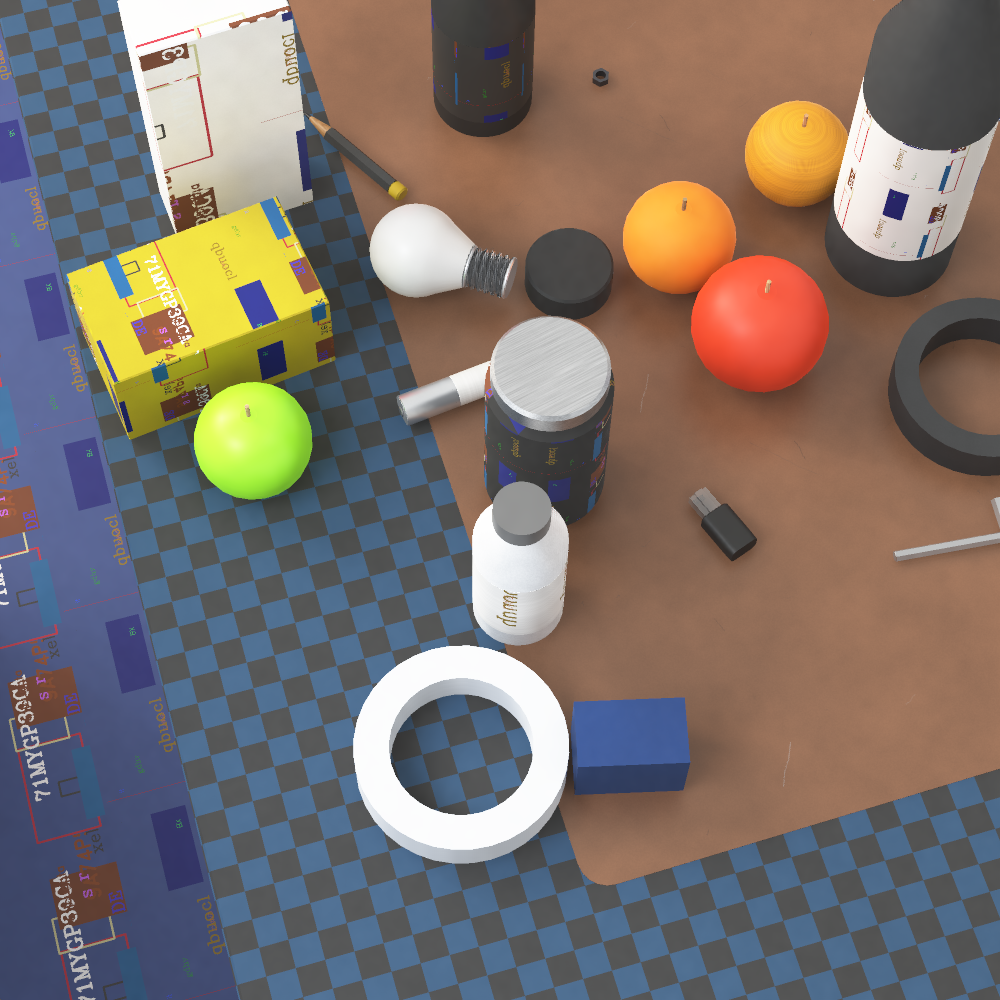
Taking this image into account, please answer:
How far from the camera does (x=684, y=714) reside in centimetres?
118.5

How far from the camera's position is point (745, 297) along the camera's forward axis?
1.266 m

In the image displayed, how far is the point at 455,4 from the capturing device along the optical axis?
1.299 metres

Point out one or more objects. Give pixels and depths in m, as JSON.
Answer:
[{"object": "jar", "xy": [549, 413], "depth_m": 1.164}, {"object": "block", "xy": [629, 746], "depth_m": 1.177}]

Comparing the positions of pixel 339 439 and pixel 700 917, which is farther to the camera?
pixel 339 439

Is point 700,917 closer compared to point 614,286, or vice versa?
point 700,917

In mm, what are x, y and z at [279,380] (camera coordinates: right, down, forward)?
(-127, -69, 1318)

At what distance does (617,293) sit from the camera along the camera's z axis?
1.348 meters

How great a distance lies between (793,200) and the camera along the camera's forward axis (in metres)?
1.347

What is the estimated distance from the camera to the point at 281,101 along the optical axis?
1.276m

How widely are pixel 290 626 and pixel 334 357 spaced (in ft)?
0.551

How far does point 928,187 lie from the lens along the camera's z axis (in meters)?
1.245

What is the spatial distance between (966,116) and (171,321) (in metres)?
0.441

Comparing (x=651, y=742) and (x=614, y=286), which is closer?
(x=651, y=742)

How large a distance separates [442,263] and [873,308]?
0.842 ft

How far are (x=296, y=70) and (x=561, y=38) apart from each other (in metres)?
0.235

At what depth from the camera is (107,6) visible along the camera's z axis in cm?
143.7

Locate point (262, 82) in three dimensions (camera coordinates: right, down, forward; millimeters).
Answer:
(-130, -229, 1254)
